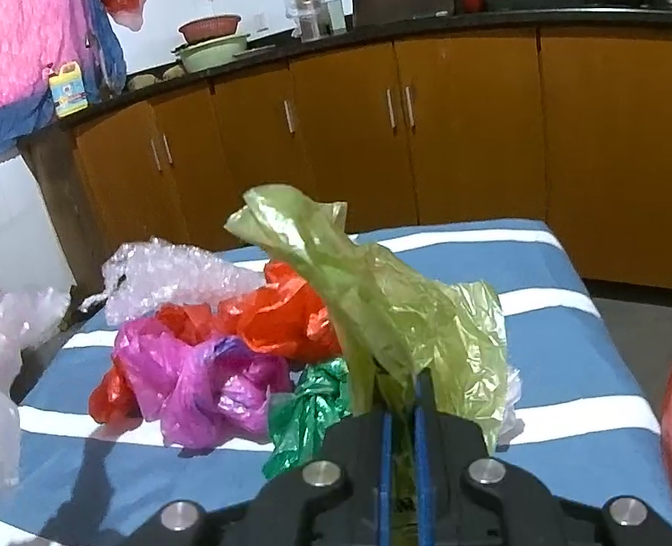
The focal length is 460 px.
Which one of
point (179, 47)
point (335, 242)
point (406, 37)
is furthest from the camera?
point (179, 47)

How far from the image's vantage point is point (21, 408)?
386 millimetres

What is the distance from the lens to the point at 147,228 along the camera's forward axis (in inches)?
57.34

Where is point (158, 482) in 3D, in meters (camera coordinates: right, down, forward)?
(-0.128, 0.144, 0.280)

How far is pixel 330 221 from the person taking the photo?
115mm

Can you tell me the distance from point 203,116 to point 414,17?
2.777ft

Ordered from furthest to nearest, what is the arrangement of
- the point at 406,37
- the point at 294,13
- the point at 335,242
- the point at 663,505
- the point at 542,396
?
the point at 294,13, the point at 406,37, the point at 542,396, the point at 663,505, the point at 335,242

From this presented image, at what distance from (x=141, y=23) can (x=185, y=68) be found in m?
0.335

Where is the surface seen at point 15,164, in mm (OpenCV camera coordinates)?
(-1310, -422, 1472)

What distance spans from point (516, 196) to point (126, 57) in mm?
1773

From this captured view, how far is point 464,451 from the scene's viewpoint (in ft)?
0.277

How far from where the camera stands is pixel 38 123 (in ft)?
4.873

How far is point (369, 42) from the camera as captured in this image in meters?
1.139

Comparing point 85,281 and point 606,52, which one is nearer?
point 606,52

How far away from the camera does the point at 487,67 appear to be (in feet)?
3.250

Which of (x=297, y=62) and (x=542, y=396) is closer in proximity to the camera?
(x=542, y=396)

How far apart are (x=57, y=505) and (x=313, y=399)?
0.225 meters

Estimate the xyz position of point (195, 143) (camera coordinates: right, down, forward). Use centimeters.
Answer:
(-51.3, -45.8, 154.3)

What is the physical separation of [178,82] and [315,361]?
144.8 cm

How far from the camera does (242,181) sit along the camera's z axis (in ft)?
5.551

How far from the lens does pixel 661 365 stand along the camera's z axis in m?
0.851

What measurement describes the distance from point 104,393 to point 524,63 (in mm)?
1050

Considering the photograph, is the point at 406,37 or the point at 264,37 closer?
the point at 406,37
